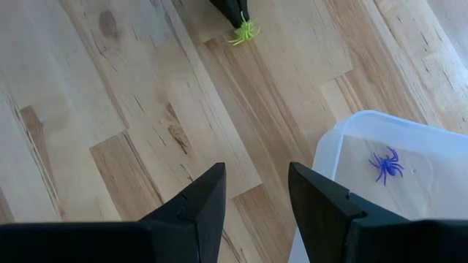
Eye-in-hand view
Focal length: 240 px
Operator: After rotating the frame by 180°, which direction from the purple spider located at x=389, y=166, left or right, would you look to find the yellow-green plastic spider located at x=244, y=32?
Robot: right
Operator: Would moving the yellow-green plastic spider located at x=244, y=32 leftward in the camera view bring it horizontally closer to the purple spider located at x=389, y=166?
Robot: no
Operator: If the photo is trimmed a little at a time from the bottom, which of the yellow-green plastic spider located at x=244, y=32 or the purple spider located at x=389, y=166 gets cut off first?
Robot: the purple spider
